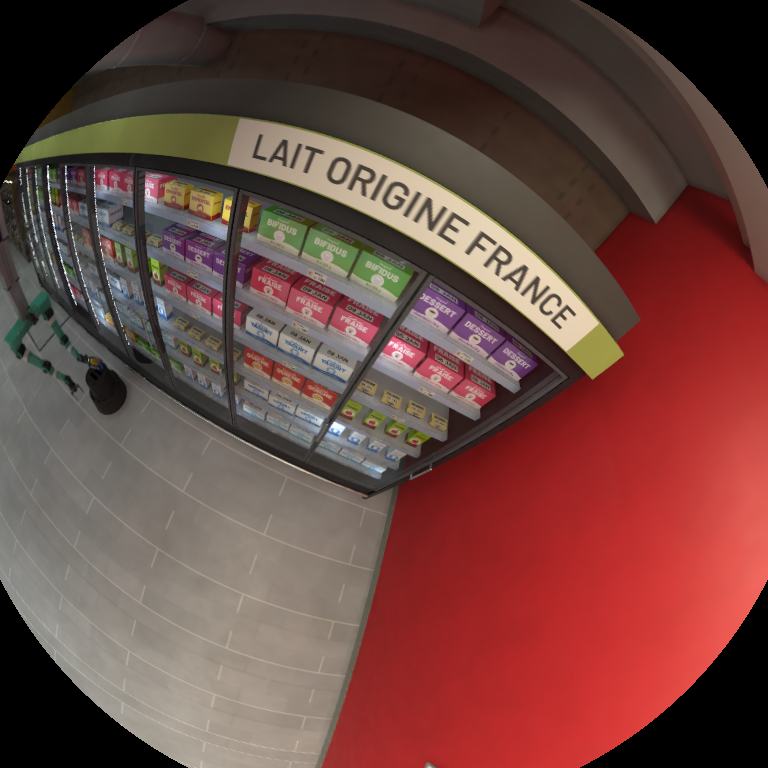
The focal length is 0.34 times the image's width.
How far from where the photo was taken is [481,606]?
34.45 inches

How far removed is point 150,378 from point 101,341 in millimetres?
984

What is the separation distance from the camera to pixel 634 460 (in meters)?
0.618

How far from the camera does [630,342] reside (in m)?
0.803

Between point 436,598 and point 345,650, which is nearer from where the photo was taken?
point 436,598

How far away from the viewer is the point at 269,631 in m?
1.254

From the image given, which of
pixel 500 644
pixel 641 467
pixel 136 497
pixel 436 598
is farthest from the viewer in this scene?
pixel 136 497

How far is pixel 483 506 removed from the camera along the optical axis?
4.275 ft

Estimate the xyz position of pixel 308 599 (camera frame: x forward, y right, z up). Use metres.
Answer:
(1.571, -0.627, -1.790)

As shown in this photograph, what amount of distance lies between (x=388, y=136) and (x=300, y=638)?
9.526ft

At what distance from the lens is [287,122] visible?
393 mm

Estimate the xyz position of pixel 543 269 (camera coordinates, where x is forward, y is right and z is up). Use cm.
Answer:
(54.6, 41.8, 30.0)

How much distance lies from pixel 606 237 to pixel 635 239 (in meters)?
0.271

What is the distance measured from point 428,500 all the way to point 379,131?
2.114 meters

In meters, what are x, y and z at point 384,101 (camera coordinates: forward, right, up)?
(0.838, 0.003, 1.597)

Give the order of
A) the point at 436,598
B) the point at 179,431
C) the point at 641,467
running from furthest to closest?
the point at 179,431, the point at 436,598, the point at 641,467

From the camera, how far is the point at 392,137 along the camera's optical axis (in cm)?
41.5

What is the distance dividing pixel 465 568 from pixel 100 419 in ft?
10.636

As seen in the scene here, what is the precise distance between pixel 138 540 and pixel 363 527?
81.51 inches

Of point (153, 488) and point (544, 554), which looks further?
point (153, 488)

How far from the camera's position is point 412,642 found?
1035 millimetres

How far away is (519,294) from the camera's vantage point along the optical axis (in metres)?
0.619

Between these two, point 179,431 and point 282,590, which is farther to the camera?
point 179,431
